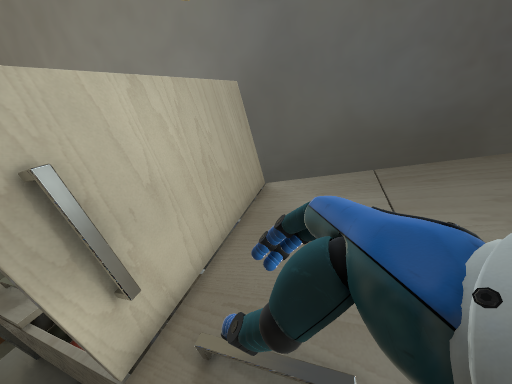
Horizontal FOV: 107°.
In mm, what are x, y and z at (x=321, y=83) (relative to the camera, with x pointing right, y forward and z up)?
(375, 1084, 621)

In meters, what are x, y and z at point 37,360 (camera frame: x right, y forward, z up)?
(-0.867, 0.752, -0.669)

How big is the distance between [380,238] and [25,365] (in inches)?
53.03

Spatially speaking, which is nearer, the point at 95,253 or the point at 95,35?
the point at 95,253

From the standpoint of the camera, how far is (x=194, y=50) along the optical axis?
1237 millimetres

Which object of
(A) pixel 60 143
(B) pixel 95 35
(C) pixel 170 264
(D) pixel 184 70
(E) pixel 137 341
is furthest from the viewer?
(B) pixel 95 35

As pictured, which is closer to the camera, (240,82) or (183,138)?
(183,138)

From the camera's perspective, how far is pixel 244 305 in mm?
332

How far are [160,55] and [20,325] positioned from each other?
155.1 centimetres

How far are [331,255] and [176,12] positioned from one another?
166.1cm

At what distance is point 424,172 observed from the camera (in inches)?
22.18

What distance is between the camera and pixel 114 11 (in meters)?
1.298

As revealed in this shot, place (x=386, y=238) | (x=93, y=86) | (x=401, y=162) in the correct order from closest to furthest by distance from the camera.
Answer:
(x=386, y=238)
(x=93, y=86)
(x=401, y=162)

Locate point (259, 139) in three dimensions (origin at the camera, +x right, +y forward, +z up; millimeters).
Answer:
(25, 1362, 377)

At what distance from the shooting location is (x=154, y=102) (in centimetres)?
36.9

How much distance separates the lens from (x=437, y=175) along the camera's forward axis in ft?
1.740

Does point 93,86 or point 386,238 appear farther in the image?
point 93,86

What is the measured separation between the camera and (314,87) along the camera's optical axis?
1.104 meters

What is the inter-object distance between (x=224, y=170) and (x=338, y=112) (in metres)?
0.901

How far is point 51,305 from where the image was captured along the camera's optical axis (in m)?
0.219

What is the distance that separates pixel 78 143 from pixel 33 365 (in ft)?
3.550

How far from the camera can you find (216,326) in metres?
0.312

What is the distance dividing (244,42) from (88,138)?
46.80 inches
